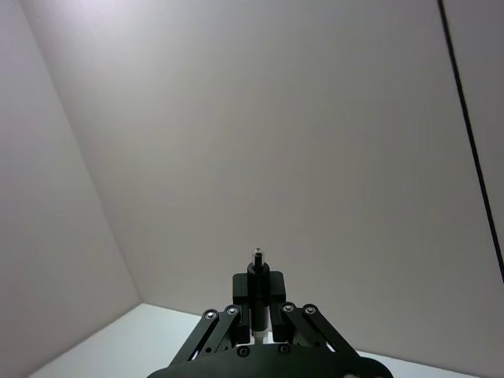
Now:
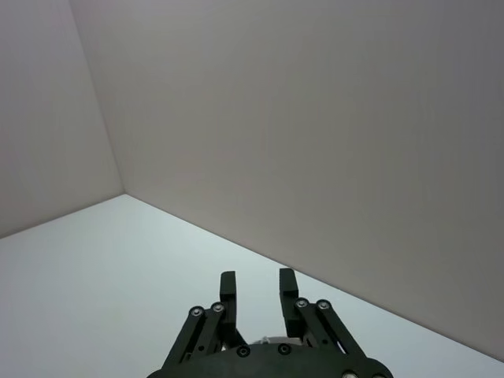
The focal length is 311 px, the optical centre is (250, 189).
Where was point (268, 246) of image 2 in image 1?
hidden
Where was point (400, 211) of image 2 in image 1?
[368, 269]
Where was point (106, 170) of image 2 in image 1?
[123, 283]
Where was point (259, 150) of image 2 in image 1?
[252, 242]
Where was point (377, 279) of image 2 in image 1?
[372, 330]
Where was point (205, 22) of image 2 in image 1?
[193, 156]
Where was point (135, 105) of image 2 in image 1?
[143, 222]
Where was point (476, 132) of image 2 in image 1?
[394, 204]
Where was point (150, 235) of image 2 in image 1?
[173, 336]
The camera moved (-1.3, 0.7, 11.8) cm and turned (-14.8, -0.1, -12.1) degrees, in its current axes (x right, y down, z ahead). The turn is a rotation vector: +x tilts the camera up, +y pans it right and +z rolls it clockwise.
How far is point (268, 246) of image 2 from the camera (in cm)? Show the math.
Match in image 1: hidden, so can't triangulate
Estimated depth ≈ 55.3 cm
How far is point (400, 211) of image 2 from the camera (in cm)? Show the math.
Match in image 1: (368, 269)
Lens distortion: small
Corrected for the turn = (368, 269) rotated by (14.8, 0.1, 12.1) degrees = (353, 209)
Parallax in x = 353 - 400 = -47 px
Pixels from centre = 353 - 250 = 103 px
Depth = (focal length * move right - pixels from centre * move ahead) / parallax = (311 * (-1.3) - 103 * 11.8) / (-47) = (-404.3 - 1215.4) / (-47) = -1619.7 / (-47) = 34.5 cm
